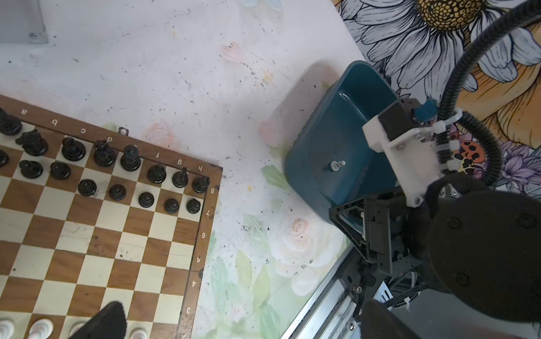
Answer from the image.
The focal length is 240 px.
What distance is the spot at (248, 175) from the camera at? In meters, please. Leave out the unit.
0.341
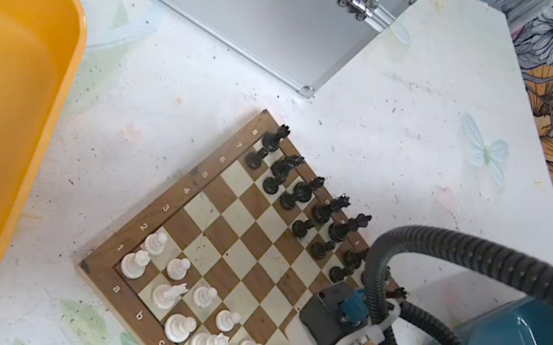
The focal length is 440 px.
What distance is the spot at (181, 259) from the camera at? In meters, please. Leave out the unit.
0.339
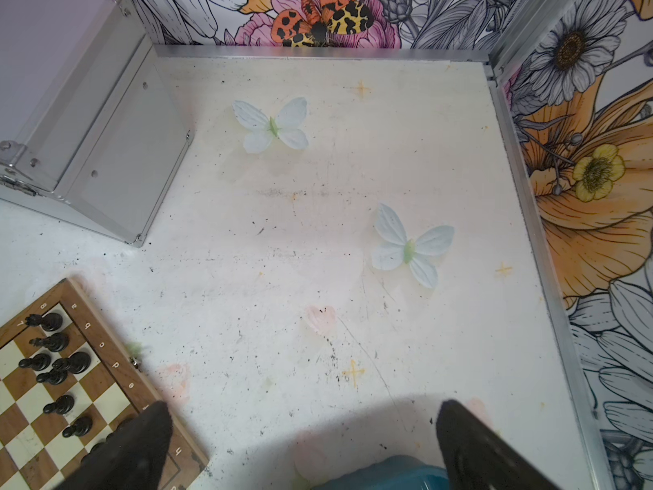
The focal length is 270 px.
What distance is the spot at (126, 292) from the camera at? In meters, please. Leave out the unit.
0.293
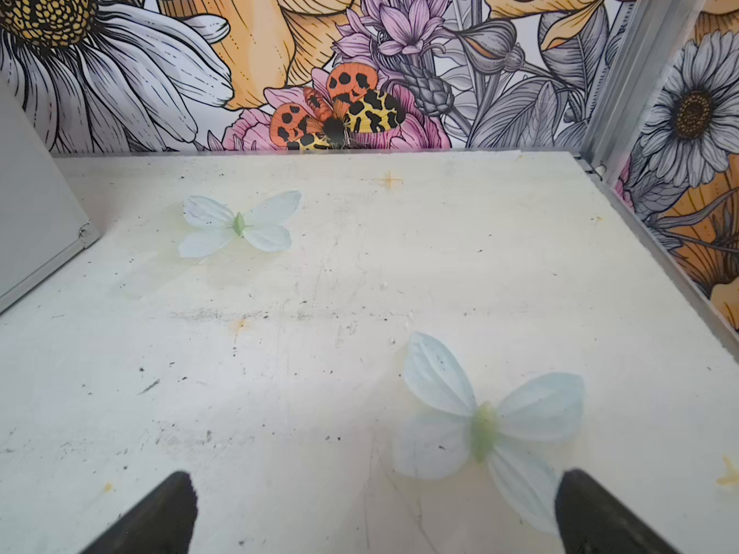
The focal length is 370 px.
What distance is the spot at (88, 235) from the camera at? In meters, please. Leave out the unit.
0.294
